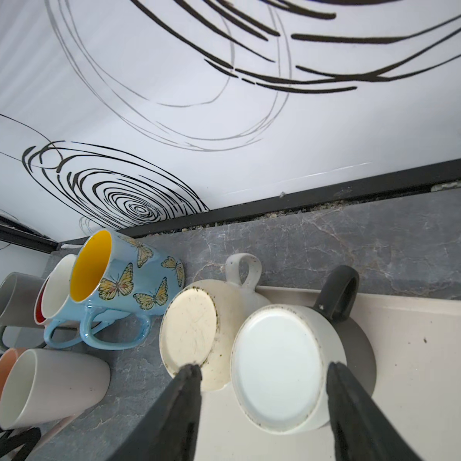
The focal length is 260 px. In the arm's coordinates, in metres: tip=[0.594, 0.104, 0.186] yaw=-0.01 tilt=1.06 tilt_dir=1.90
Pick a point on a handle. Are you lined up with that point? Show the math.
Handle: at (234, 260)
Going straight down, the gripper lands at: (320, 376)
Offset right in the image ≈ -0.095 m
Offset up in the image ≈ 0.099 m
Image right, in the arm's axes = (cos(yaw), sin(yaw)) = (cos(-0.01), sin(-0.01)) = (1.000, -0.010)
Image up, in the arm's axes = (-sin(yaw), cos(yaw)) = (0.010, 1.000)
Move = offset right * image right + offset up * image up = -0.095 * (1.000, -0.010) + 0.099 * (0.010, 1.000) = (-0.094, 0.100) m
New position = tip + move = (0.594, 0.104) + (-0.094, 0.100) = (0.500, 0.204) m
Distance to move = sqrt((-0.094)^2 + 0.100^2) = 0.137 m
Lined up (within 0.02 m)? 0.137 >= 0.02, so no
